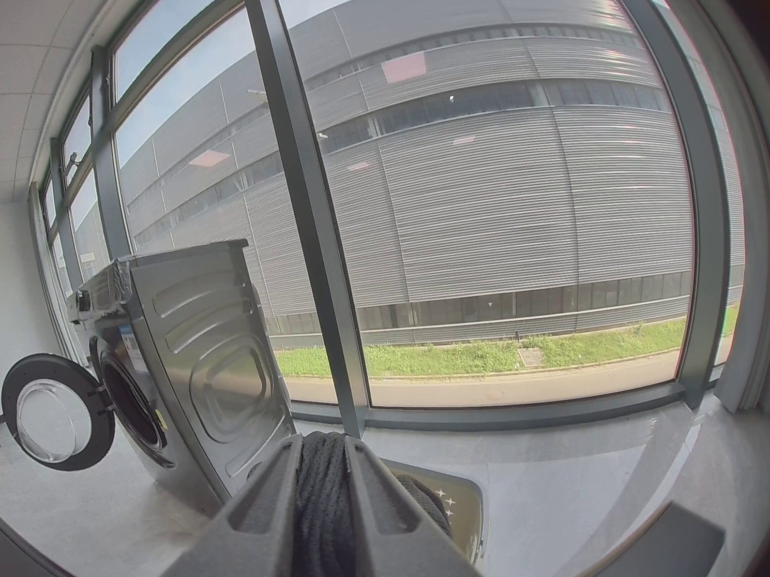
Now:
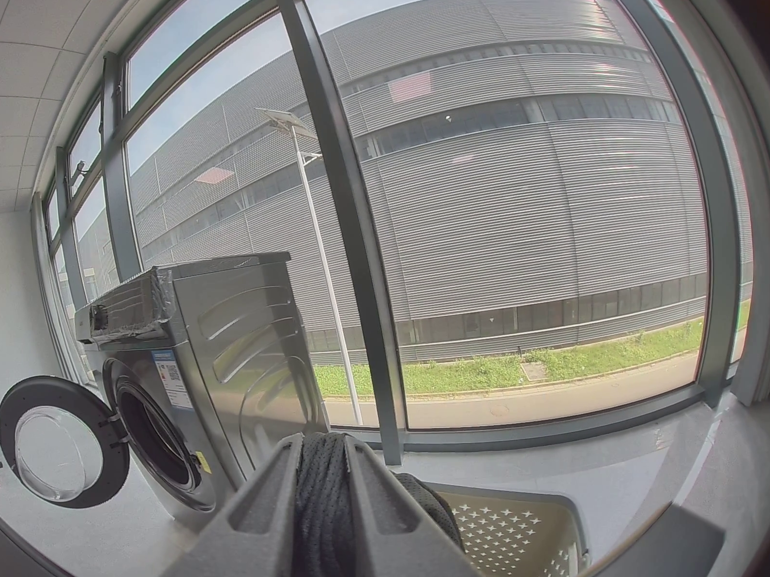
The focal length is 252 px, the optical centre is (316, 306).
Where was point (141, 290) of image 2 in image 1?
[108, 278]
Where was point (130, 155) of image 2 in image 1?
[119, 146]
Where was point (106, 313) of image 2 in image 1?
[89, 296]
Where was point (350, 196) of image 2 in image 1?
[305, 186]
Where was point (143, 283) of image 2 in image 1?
[109, 272]
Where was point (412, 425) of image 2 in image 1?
[375, 404]
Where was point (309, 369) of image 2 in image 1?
[266, 348]
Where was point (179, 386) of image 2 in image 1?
[138, 356]
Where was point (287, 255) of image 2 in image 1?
[245, 243]
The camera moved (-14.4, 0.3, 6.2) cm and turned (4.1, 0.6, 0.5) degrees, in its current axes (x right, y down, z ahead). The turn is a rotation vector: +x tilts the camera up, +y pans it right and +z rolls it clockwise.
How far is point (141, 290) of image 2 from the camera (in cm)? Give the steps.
Same point in image 1: (108, 278)
Lens distortion: too large to triangulate
Estimated depth ≈ 35.6 cm
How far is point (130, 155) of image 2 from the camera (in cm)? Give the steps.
Same point in image 1: (119, 146)
Lens distortion: too large to triangulate
Estimated depth ≈ 135.9 cm
